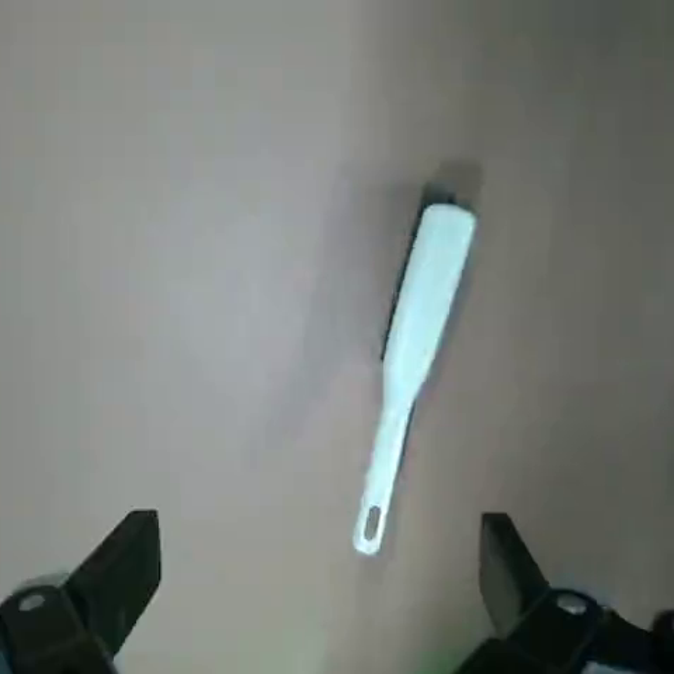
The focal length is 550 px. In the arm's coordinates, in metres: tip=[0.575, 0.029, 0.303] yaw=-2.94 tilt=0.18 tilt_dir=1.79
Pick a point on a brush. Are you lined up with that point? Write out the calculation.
Brush: pixel (413, 353)
Spot straight below the gripper: (347, 294)
Offset right in the picture ≈ 0.053 m
Offset up in the picture ≈ -0.044 m
Picture right, in the arm's axes = (cos(yaw), sin(yaw)) = (cos(-2.94), sin(-2.94)) = (-0.980, -0.200)
Picture up, in the arm's axes = (-sin(yaw), cos(yaw)) = (0.200, -0.980)
Move = offset right × picture right + offset up × picture up = 0.053 × (-0.980, -0.200) + (-0.044) × (0.200, -0.980) = (-0.061, 0.033) m
Target = tip + move = (0.575, 0.029) + (-0.061, 0.033) = (0.514, 0.062) m
Distance to move = √((-0.061)² + 0.033²) = 0.069 m
Lined up (within 0.02 m)? 0.069 ≥ 0.02, so no
